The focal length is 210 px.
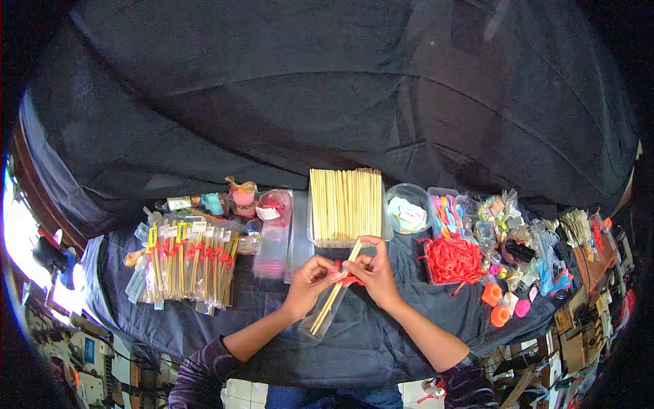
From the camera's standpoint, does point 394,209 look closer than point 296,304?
No

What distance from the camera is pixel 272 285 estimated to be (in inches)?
17.01

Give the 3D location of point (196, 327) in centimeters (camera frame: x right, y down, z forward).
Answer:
(-28.4, 26.5, 34.0)

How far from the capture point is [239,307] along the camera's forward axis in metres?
0.39

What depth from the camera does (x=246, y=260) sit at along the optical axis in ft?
1.50

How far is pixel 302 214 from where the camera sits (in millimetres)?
555

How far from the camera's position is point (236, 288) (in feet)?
1.35

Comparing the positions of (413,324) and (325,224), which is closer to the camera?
(413,324)

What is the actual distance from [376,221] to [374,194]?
0.07 meters

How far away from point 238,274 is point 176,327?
212mm

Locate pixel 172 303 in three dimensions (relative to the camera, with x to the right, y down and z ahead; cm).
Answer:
(-36.4, 23.0, 35.9)

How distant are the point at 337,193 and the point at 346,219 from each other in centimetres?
6.9

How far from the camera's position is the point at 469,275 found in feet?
1.26

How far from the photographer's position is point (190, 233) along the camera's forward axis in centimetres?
44.4

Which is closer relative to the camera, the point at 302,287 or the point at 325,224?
the point at 302,287

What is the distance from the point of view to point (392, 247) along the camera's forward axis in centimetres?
50.3

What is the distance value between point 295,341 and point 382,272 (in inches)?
8.29

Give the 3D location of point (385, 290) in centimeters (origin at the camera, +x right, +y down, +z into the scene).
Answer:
(9.9, 14.1, 32.6)

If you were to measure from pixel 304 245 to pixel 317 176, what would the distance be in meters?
0.18

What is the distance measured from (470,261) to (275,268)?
1.545 feet

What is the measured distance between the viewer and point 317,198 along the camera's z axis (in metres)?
0.52
